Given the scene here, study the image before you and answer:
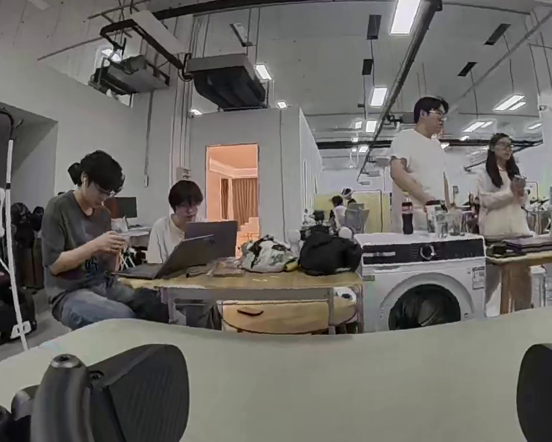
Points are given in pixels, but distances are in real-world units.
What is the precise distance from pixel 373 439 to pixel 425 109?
2.030 metres

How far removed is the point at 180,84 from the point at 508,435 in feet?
22.870

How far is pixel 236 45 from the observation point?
730.6 cm

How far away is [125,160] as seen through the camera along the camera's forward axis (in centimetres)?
576.6

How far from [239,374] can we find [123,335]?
20.42 inches

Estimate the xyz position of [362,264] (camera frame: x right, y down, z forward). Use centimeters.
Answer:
(37.3, 19.4, 140.2)

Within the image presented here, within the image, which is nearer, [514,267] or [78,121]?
[514,267]

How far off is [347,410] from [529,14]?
816.4cm

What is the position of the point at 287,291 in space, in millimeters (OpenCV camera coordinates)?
(40, 273, 1267)

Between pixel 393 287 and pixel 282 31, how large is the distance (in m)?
7.057

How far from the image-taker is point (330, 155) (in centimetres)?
859.4

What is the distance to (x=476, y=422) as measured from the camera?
0.477 metres

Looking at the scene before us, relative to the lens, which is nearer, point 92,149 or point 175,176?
point 92,149

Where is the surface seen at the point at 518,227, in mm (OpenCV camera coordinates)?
(1677, 78, 1873)

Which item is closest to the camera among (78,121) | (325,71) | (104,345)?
(104,345)

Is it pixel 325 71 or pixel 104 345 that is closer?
pixel 104 345

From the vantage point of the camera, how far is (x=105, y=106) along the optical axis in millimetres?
5208

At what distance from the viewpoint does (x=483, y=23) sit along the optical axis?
544.2cm

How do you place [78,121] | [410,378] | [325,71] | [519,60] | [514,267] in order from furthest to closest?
1. [325,71]
2. [519,60]
3. [78,121]
4. [514,267]
5. [410,378]

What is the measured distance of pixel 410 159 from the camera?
6.488ft

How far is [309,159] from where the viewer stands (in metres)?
7.383

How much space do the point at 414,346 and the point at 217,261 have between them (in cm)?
96.8

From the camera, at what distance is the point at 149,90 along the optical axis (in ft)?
19.505
